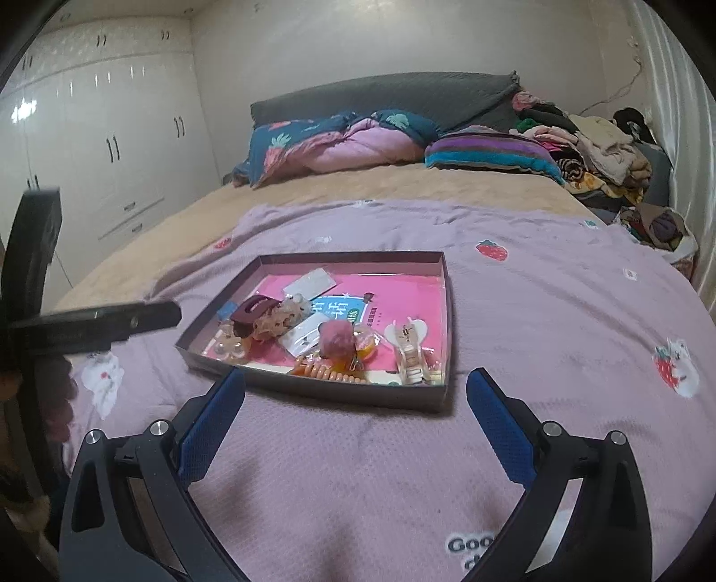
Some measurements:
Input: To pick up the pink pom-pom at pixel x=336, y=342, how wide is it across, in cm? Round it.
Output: approximately 3 centimetres
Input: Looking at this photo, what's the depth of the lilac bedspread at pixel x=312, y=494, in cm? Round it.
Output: approximately 17 centimetres
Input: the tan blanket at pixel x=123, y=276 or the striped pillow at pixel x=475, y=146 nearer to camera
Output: the tan blanket
